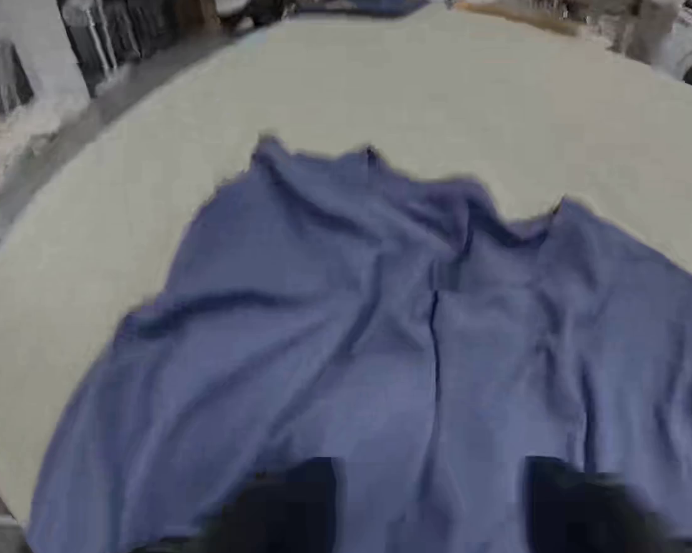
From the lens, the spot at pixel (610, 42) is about 1.015 m away.
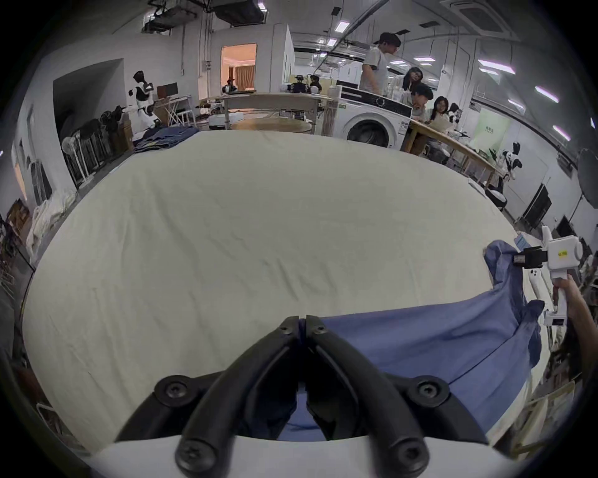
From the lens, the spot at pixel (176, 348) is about 0.139 m away.
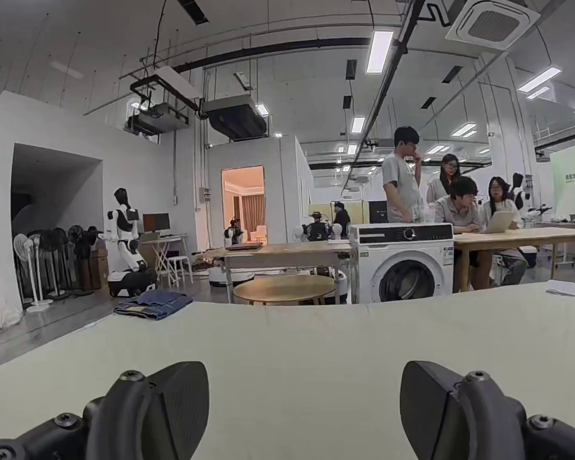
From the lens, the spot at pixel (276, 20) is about 4.261 m away.
